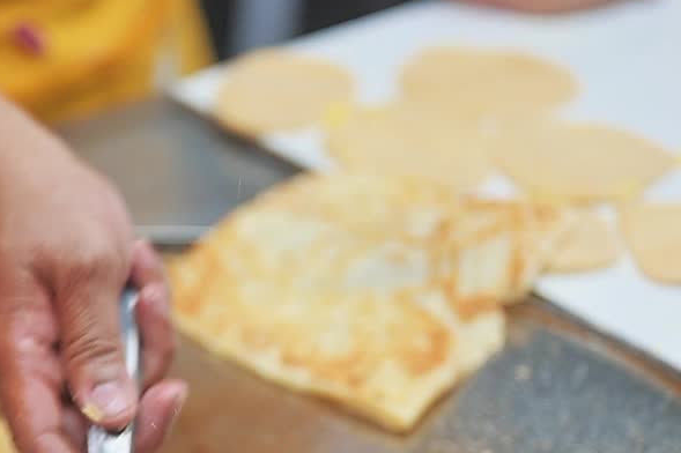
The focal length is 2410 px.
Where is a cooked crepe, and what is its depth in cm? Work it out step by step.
Location: (361, 288)
Edges: (175, 299), (533, 276)
Apparent size = √((533 - 175)² + (299 - 276)²) = 359 px
Actual size ≈ 21.6 cm
Distance from the camera = focal length · actual size / apparent size = 2410 · 21.6 / 359 = 145.0 cm
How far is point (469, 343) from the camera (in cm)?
141.0
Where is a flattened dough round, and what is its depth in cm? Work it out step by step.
Location: (579, 161)
Edges: (495, 151), (674, 166)
Apparent size = √((674 - 495)² + (166 - 151)²) = 180 px
Actual size ≈ 11.9 cm
Distance from the camera = focal length · actual size / apparent size = 2410 · 11.9 / 180 = 159.3 cm
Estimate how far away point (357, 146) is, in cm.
161.5
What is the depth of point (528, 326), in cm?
144.0
